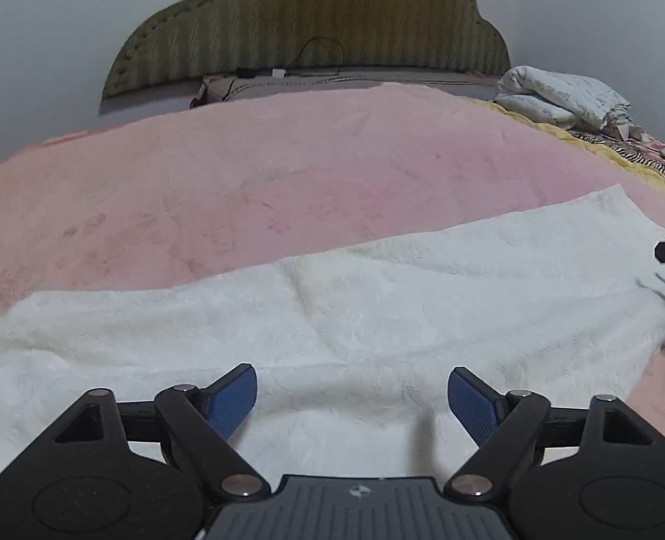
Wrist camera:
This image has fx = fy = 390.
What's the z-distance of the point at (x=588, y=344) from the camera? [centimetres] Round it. 21 centimetres.
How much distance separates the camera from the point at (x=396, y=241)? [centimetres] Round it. 30 centimetres.
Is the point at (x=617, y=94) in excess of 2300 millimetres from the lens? Nope.
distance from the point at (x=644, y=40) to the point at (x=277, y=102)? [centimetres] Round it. 195 centimetres.
